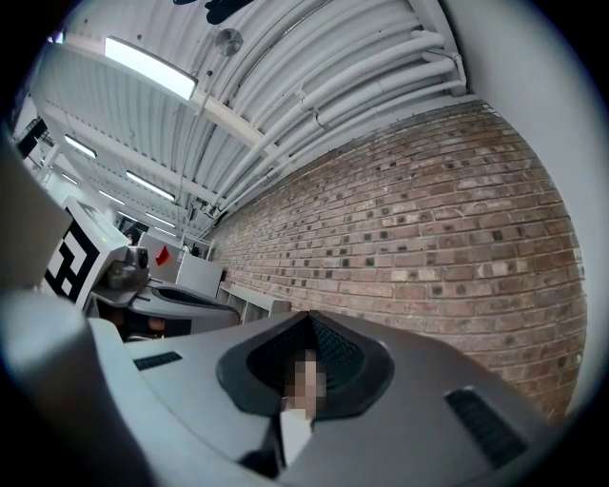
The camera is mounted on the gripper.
The point at (195,270) is how far from the camera (centimetres)? Return JSON. -> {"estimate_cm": 134.0}
Is the point at (218,122) more distant from the camera than 50 centimetres? Return JSON. -> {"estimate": true}
From where the camera is, is the point at (440,277) the more distant one compared to the point at (263,279)? Return JSON. -> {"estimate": false}
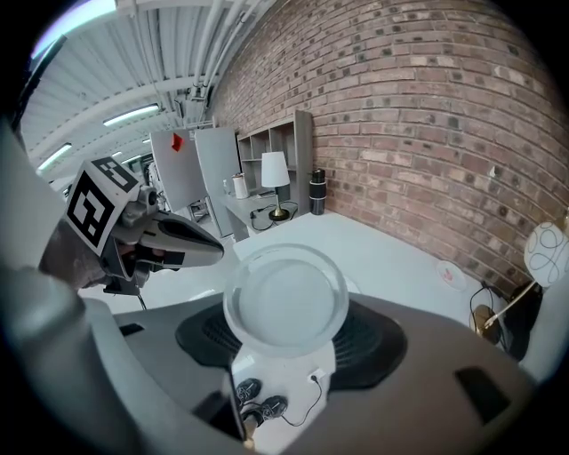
The point at (198,187) is how far from the camera (centimetres)? Return JSON. -> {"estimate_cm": 136.6}
Is the point at (340,202) more distant from the camera than 39 centimetres? Return JSON. -> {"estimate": true}
From where the camera is, is the point at (246,109) the more distant one compared to the point at (407,242)? Return JSON. -> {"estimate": true}
